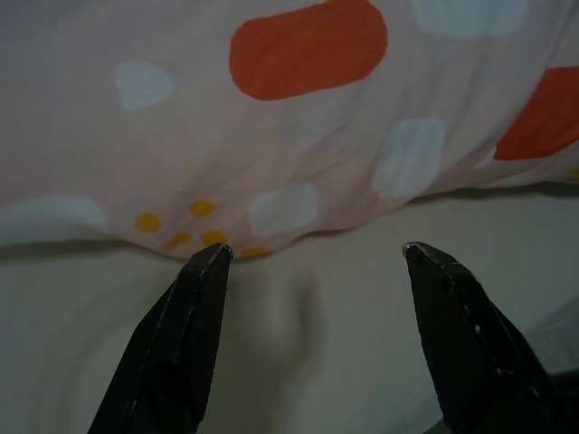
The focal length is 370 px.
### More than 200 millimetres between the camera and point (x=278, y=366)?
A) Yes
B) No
A

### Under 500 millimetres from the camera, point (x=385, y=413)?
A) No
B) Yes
B

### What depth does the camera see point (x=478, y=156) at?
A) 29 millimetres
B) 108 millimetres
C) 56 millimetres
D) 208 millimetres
D

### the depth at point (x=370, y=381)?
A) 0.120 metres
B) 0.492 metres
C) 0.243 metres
C

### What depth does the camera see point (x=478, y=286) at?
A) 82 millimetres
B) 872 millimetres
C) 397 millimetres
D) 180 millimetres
A

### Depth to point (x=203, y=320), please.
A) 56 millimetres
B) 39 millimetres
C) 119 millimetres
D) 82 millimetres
D

